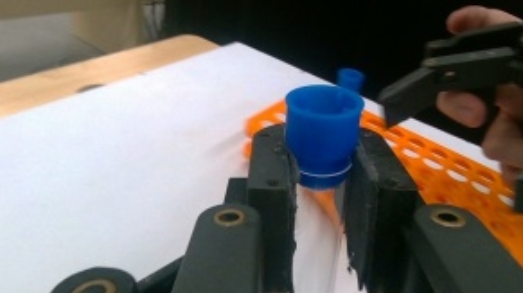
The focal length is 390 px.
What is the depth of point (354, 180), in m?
0.10
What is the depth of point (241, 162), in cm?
38.0
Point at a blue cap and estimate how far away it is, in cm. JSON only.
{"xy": [324, 103], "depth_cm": 10.4}
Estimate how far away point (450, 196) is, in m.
0.32
